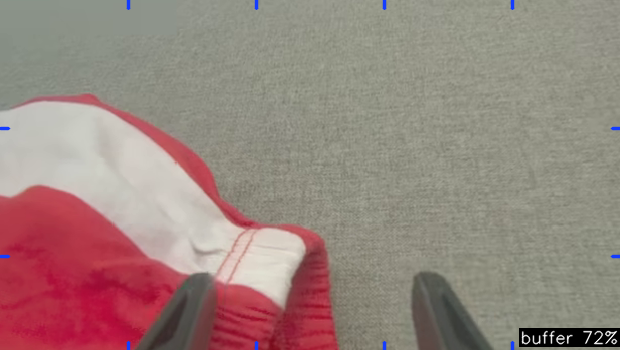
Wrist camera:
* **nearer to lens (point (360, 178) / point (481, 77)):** point (360, 178)
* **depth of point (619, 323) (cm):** 12.9
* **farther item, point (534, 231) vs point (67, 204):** point (534, 231)
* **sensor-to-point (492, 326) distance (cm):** 13.4
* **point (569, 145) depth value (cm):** 17.7
